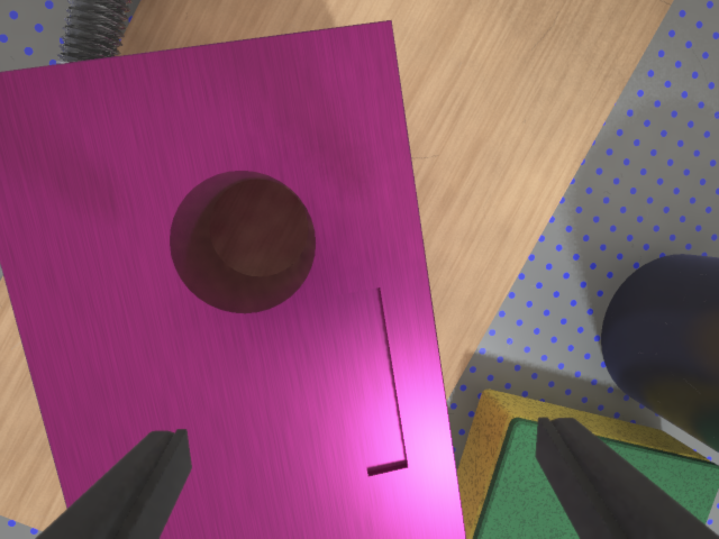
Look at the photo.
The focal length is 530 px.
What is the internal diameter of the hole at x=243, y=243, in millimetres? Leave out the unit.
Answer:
43
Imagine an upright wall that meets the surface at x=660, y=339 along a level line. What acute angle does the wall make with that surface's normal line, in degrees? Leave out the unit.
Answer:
89
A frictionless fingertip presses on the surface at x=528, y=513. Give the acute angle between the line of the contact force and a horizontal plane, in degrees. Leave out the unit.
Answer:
90
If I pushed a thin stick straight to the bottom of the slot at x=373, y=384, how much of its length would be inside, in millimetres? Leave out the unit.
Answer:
3
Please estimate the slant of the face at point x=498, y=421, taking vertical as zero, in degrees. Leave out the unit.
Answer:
0
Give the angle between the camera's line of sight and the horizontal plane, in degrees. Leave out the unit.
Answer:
79
